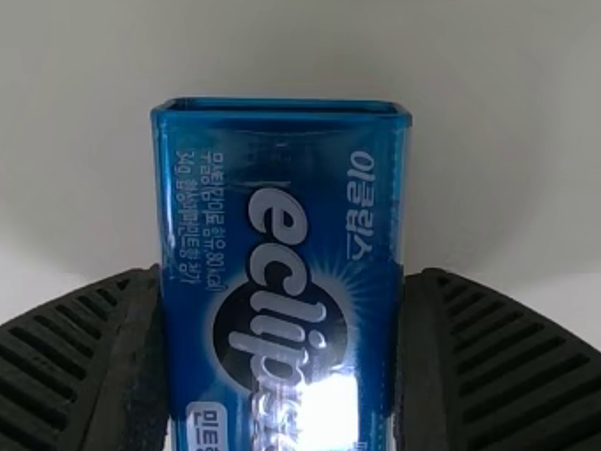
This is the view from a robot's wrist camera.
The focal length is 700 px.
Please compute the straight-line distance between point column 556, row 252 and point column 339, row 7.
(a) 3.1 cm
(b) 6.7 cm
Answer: b
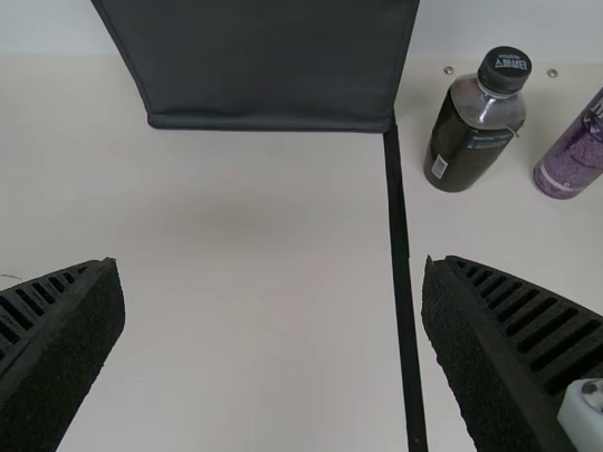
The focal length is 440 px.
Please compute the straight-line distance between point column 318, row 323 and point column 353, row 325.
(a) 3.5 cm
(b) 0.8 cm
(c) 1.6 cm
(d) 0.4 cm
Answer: a
